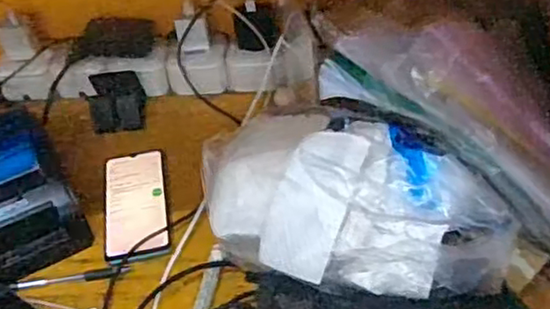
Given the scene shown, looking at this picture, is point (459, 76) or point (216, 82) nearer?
point (459, 76)

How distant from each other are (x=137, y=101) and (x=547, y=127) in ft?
1.654

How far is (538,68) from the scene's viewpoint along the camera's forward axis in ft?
2.297

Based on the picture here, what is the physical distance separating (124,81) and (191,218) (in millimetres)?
241

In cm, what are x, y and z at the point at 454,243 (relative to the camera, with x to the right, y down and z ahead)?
(14.9, 7.4, 54.7)

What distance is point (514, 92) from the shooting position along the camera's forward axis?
70.6cm

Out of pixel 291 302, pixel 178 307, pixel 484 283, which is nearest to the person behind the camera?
pixel 484 283

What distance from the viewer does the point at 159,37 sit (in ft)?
3.023

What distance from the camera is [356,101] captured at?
0.634 metres

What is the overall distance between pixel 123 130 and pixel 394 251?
1.511 feet

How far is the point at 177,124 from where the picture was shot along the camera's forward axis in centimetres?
85.6

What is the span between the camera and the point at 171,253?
713 millimetres

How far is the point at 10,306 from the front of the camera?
2.211 feet

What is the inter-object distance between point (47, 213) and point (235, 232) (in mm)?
226

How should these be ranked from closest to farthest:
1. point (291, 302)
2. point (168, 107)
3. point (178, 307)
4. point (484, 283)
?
point (484, 283)
point (291, 302)
point (178, 307)
point (168, 107)

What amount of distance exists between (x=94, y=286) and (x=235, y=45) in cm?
37.7

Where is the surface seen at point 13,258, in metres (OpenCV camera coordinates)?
(-0.277, 0.110, 0.691)

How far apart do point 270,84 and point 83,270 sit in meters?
0.339

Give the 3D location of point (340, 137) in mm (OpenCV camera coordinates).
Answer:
(57, -15, 580)

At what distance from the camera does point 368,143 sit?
1.876ft

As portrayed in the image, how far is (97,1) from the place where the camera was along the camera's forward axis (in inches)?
36.21

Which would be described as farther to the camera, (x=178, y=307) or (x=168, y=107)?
(x=168, y=107)
